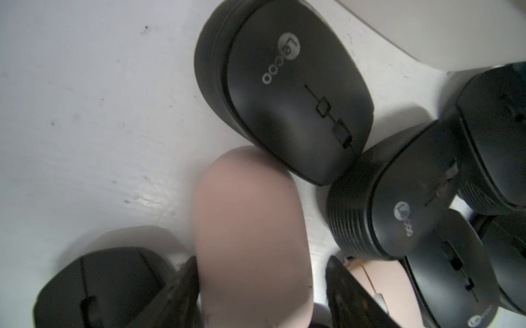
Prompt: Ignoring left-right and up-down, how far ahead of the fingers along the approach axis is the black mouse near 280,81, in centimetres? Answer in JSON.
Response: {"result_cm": 1.6}

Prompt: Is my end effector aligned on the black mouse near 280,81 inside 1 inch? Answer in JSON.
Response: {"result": false}

